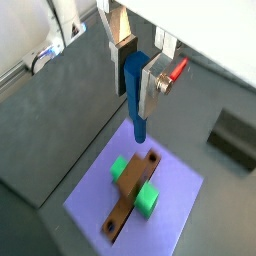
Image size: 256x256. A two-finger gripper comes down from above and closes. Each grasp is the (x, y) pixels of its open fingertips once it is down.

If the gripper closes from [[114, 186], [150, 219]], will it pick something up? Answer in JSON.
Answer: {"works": true}

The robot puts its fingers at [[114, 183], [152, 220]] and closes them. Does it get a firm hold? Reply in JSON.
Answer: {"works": true}

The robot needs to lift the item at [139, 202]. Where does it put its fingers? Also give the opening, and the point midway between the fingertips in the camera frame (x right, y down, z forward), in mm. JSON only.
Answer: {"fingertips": [[116, 201], [151, 168]], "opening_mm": 89, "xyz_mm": [19, 83, 314]}

